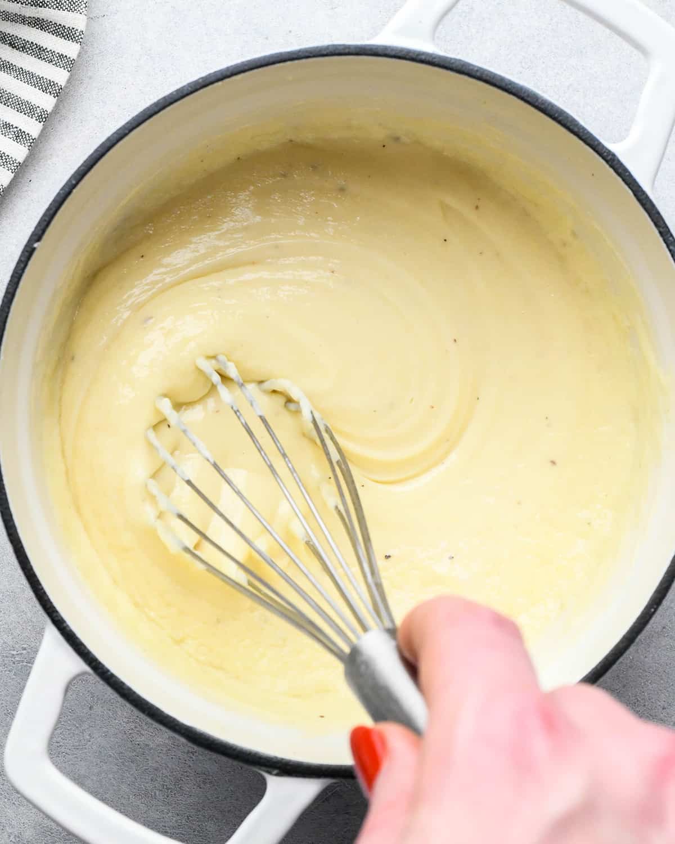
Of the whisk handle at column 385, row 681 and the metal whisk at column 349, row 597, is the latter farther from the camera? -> Yes.
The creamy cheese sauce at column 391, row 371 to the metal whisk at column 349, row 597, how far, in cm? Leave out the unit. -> 12.4
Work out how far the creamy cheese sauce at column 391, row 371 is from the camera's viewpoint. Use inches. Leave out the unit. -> 20.7
